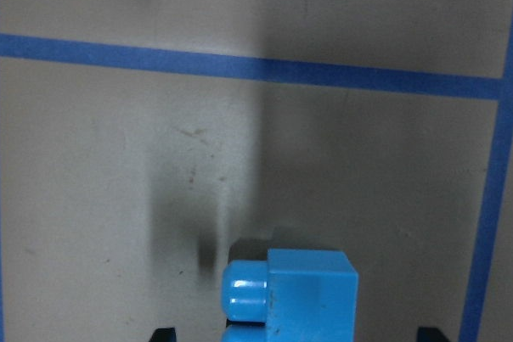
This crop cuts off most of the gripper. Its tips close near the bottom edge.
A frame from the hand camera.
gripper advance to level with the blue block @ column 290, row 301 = 0.6 cm.
